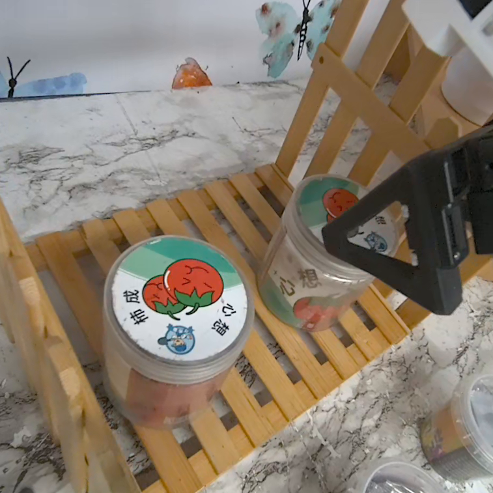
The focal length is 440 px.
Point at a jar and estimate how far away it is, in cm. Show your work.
Pixel: (176, 291)
Endpoints: (103, 333), (250, 330)
Size in pixels = √((250 − 103)² + (333 − 330)²) = 147 px
Real size ≈ 7.7 cm
Depth = focal length × real size ÷ size in pixels = 440 × 7.7 ÷ 147 = 23.0 cm
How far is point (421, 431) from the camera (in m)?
0.362
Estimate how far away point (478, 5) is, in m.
0.179
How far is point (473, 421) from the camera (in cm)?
30.2
